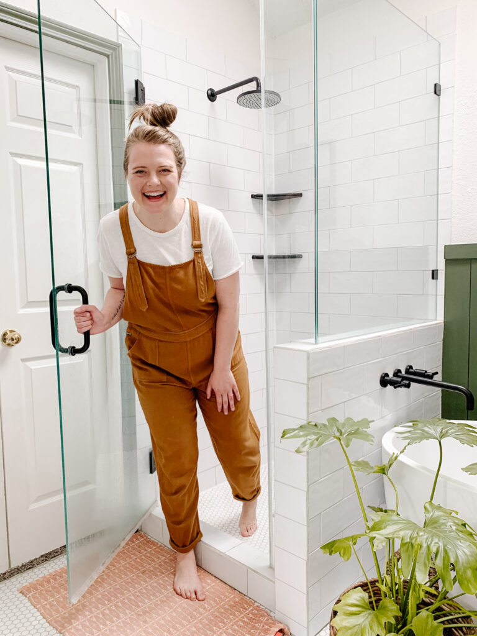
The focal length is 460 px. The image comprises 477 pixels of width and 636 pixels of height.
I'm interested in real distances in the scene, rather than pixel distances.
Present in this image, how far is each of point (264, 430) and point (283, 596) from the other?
112cm

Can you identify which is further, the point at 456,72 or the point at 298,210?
the point at 456,72

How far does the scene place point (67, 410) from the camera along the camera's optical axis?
1431 millimetres

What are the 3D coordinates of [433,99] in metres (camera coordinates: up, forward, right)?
(1.01, 2.14, 0.90)

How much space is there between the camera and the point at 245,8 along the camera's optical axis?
2.49m

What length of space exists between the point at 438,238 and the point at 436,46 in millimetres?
882

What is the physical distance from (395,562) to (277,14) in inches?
60.3

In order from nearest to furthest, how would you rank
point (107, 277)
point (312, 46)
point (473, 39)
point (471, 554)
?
point (471, 554) → point (312, 46) → point (107, 277) → point (473, 39)

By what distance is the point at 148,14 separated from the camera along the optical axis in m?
2.02

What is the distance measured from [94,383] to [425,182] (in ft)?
5.54

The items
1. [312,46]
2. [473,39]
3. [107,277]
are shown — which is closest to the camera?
[312,46]

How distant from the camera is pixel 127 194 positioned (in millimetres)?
1786

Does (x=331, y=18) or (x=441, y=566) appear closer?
(x=441, y=566)

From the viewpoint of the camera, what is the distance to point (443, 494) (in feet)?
4.42

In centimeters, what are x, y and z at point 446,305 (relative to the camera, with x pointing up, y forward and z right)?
(6, 221, 99)

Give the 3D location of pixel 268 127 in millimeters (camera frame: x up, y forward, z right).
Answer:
(575, 1400, 91)

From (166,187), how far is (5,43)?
0.94 meters

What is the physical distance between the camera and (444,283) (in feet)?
7.29

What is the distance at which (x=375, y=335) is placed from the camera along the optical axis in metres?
1.68

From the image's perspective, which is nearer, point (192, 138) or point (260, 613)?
point (260, 613)

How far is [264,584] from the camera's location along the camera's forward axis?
158 centimetres

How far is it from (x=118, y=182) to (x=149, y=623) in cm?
153

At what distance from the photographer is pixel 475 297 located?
211 centimetres
